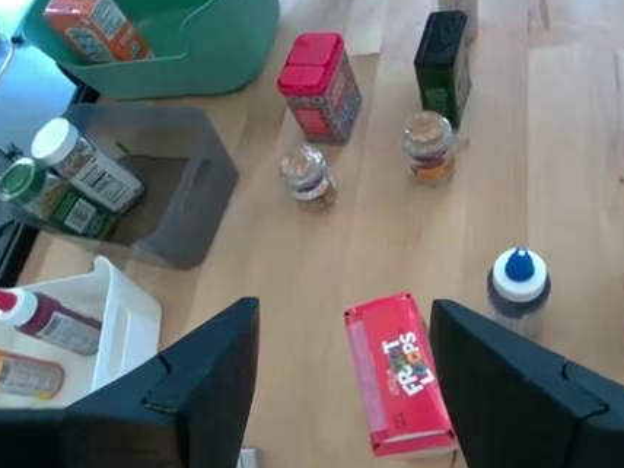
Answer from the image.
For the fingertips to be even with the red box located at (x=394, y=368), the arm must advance 96 mm.
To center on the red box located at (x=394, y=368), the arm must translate right.
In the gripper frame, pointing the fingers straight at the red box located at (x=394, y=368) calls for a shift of 35 mm to the right and 82 mm down.
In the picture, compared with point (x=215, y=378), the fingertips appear higher.
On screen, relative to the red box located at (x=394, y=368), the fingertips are higher.
